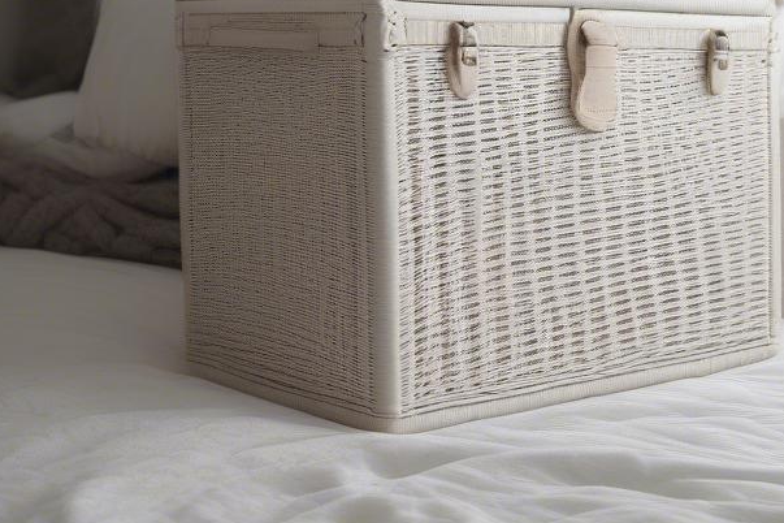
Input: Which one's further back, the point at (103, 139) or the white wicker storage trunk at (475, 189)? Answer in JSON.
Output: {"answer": "point at (103, 139)"}
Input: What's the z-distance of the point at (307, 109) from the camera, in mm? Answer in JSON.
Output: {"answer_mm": 1746}
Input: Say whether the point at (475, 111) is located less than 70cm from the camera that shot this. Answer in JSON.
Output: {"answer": false}
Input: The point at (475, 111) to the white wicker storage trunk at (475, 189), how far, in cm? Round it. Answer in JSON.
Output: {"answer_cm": 6}
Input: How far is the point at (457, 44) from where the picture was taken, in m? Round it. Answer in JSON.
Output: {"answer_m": 1.72}
